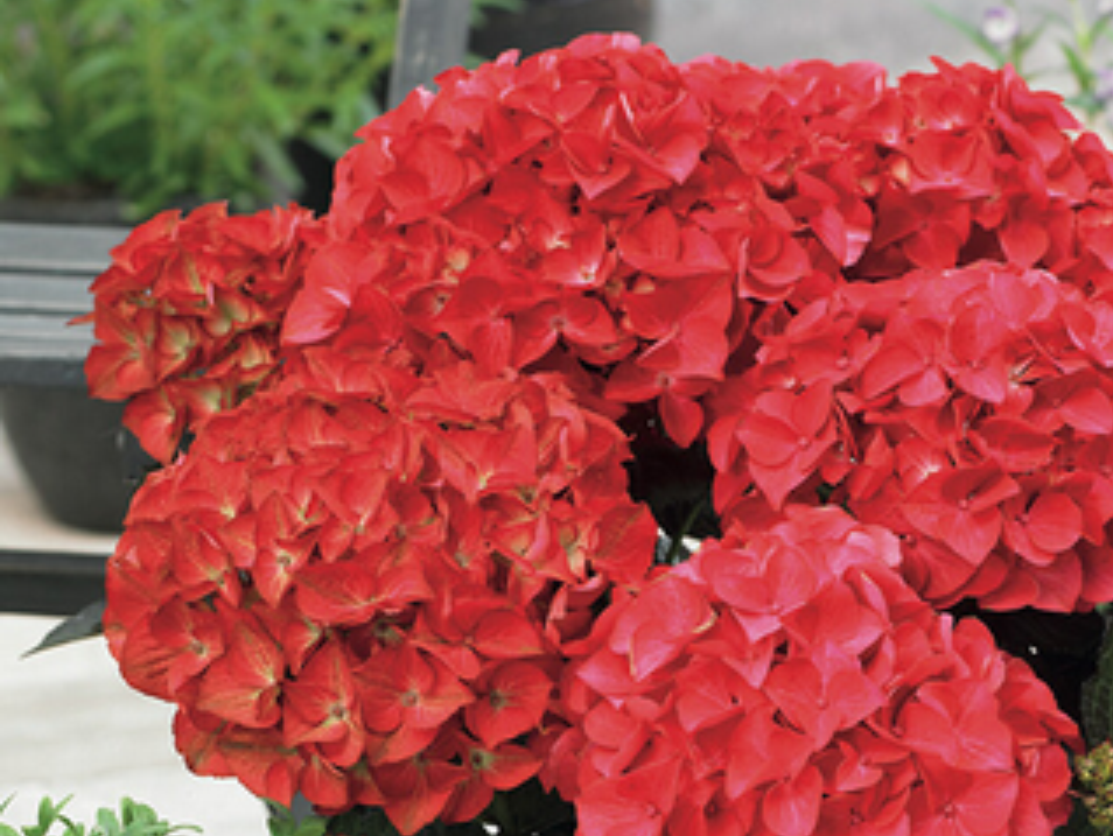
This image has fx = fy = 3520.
Out of the black planter at (572, 8) and the red hydrangea flower head at (372, 582), closest to the camera is the red hydrangea flower head.
The red hydrangea flower head at (372, 582) has a width of 0.19 m.
Measured point to point, the black planter at (572, 8) and the red hydrangea bush at (876, 613) are 3.01 m apart.
